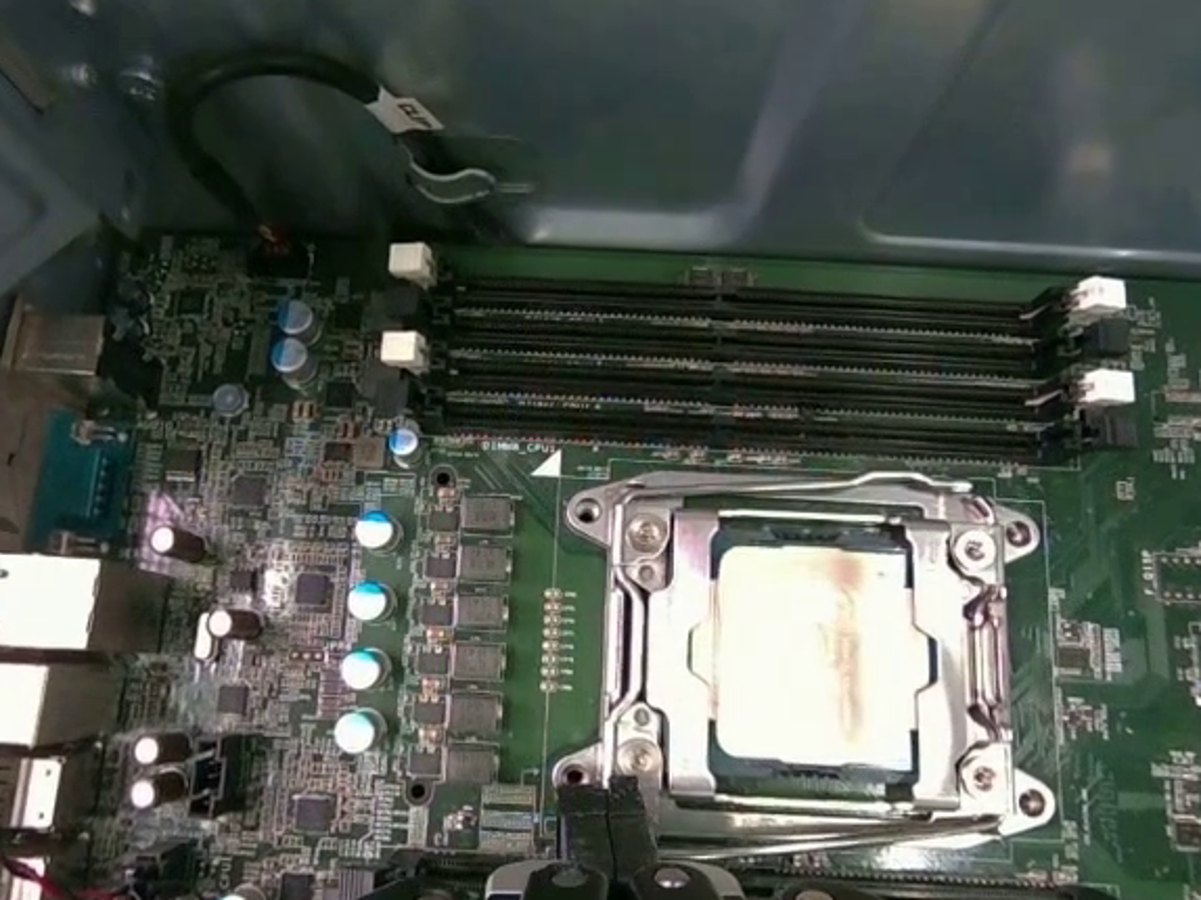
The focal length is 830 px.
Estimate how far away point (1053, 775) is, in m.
0.17
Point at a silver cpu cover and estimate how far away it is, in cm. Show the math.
Location: (810, 624)
Endpoints: (605, 664), (1007, 664)
Span in the image = 1007 - 605 = 402 px
True span: about 8.3 cm
Distance = focal length * true span / span in the image = 830 * 8.3 / 402 = 17.1 cm
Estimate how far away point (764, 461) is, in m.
0.18
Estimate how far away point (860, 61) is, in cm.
13.4
